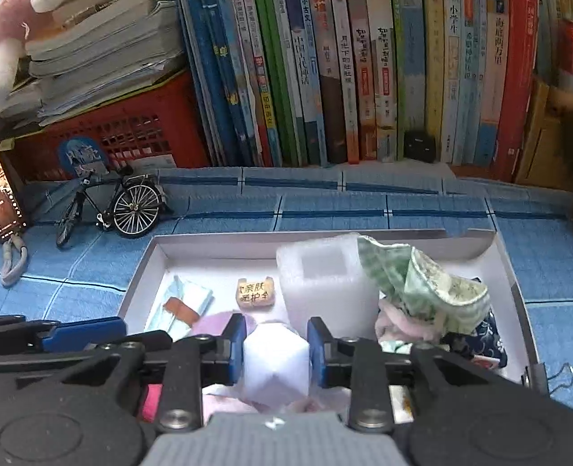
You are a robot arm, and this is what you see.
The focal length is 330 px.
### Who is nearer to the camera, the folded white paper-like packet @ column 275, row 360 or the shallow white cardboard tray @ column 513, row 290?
The folded white paper-like packet is closer.

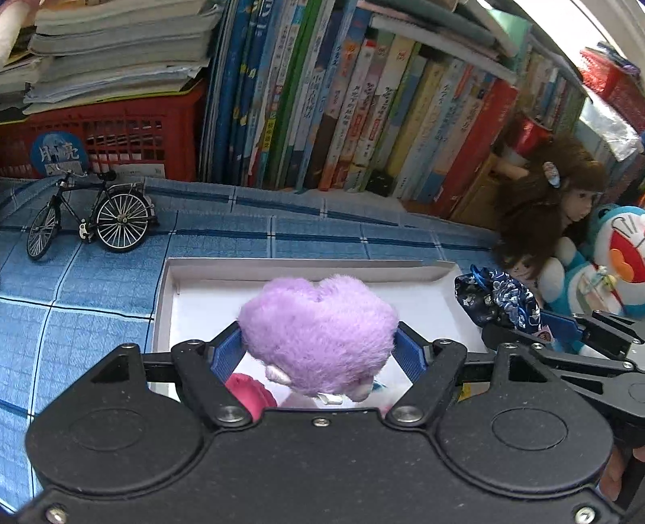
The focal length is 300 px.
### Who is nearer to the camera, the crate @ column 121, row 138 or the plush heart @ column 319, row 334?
The plush heart is closer.

